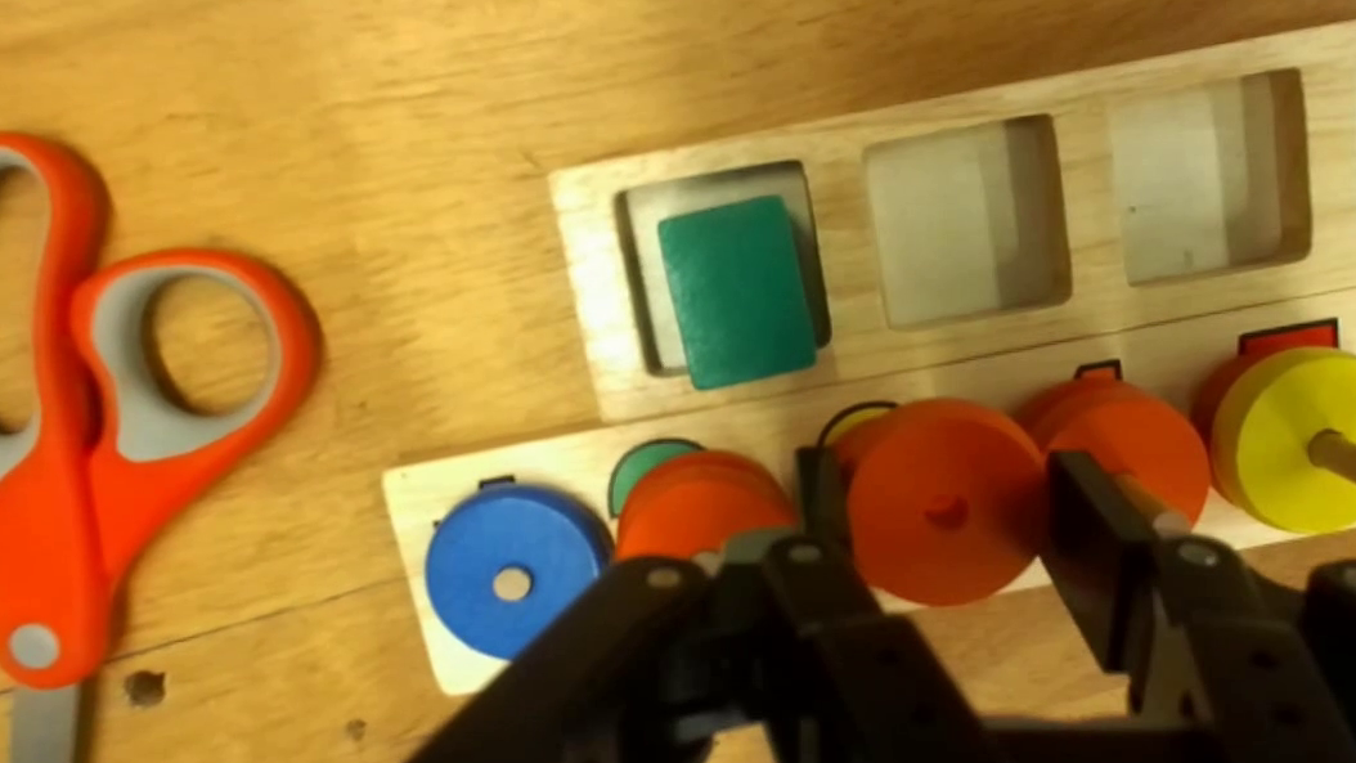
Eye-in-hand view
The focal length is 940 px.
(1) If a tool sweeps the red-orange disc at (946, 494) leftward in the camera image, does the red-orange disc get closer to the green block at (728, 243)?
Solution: yes
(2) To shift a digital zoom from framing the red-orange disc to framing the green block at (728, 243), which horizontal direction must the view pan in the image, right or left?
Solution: left
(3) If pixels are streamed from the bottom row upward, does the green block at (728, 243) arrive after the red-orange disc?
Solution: yes
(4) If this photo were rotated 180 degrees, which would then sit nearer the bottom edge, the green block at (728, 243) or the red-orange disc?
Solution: the green block
